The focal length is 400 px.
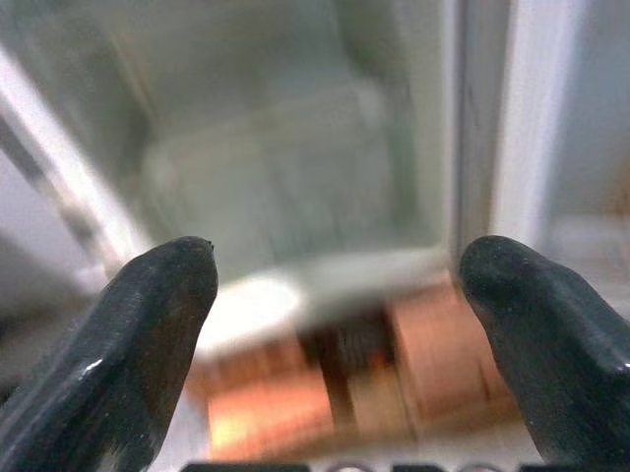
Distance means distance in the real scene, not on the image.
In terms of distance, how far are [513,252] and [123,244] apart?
0.48 meters

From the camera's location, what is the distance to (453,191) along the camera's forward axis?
491mm

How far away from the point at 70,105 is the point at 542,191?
49.4 centimetres

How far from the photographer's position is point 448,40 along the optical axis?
38.4cm

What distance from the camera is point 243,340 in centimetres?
58.4

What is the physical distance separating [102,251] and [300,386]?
0.41m

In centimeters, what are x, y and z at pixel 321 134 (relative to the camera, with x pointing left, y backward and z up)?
(-0.6, -51.0, 13.0)

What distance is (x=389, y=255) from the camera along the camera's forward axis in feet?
2.08

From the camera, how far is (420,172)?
54.8 centimetres

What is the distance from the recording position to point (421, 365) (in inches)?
21.56

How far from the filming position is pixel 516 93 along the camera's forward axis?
326 millimetres

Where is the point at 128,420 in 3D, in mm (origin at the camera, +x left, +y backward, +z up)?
(30, -63, -29)

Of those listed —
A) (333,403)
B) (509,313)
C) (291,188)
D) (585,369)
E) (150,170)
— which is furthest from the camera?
(333,403)

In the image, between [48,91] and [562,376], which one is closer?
[562,376]

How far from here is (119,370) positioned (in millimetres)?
59

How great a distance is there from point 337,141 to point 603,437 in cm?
49.0

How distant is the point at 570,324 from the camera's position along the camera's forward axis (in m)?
0.06

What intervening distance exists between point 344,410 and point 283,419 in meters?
0.12

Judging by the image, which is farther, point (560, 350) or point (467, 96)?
point (467, 96)

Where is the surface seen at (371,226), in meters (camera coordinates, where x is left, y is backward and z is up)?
(-0.088, -0.643, 0.014)

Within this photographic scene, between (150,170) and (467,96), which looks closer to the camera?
(467,96)

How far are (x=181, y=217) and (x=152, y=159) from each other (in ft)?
0.28

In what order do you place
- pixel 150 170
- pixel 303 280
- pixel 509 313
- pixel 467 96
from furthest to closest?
1. pixel 303 280
2. pixel 150 170
3. pixel 467 96
4. pixel 509 313
